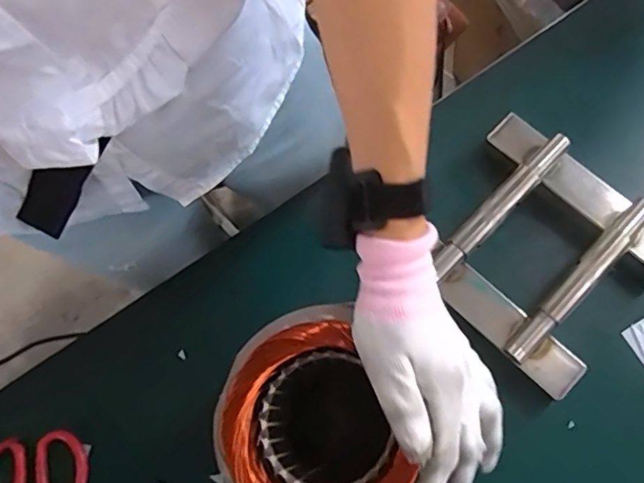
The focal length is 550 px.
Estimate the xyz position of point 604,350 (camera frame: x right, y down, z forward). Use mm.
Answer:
(243, 93, 448)

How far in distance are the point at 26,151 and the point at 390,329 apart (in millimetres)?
224

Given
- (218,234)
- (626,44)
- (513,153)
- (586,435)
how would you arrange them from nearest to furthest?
(586,435) → (513,153) → (626,44) → (218,234)

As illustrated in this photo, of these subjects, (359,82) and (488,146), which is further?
(488,146)

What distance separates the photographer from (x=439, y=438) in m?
0.31

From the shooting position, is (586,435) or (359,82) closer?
(359,82)

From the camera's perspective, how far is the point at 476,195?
0.52 m

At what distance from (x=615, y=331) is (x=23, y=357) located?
1.30 m

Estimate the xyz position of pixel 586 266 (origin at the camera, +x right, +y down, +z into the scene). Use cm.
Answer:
(21.7, 2.1, 42.8)

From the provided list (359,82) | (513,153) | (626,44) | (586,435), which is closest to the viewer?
(359,82)

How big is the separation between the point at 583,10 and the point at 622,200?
242 millimetres

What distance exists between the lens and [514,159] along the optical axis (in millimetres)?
487

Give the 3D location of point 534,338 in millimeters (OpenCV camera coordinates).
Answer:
(172, 78, 425)

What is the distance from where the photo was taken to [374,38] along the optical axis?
0.28 metres

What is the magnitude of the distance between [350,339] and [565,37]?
0.43 meters

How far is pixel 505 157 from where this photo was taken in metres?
0.51

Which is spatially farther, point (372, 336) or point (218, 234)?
point (218, 234)

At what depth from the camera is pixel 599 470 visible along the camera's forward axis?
42.4 cm

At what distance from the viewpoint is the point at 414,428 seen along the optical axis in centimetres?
30.6

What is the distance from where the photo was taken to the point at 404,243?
31.9 cm

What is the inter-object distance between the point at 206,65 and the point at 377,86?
5.47 inches

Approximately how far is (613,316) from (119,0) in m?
0.43

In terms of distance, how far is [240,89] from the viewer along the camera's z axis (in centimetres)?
41.4
